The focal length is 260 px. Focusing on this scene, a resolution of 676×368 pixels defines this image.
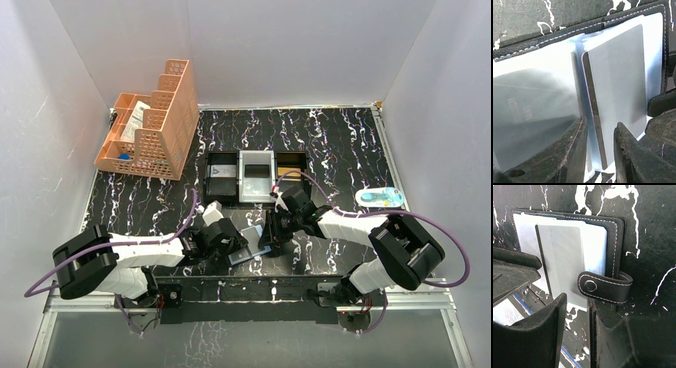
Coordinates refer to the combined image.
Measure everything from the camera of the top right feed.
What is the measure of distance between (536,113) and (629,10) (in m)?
0.09

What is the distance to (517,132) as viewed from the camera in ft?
0.44

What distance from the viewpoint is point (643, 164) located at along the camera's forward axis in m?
0.08

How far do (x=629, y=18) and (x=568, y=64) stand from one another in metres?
0.06

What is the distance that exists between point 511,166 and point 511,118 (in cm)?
2.8

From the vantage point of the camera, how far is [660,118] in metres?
0.17

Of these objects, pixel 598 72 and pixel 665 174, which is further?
pixel 598 72

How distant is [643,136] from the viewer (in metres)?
0.22

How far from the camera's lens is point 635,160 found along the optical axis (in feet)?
0.28

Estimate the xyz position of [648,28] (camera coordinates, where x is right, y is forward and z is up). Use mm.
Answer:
(41, 166, 41)

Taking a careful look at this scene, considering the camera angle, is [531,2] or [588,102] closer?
[531,2]

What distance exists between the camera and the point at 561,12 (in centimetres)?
13.8

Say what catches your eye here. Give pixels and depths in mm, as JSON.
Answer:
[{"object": "grey card", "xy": [620, 80], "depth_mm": 161}]

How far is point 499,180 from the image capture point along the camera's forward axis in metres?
0.04

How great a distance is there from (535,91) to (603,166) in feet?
0.25

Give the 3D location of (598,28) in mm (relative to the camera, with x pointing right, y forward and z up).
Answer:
(8, 150, 36)

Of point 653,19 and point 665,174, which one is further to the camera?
point 653,19

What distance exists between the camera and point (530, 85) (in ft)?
0.42
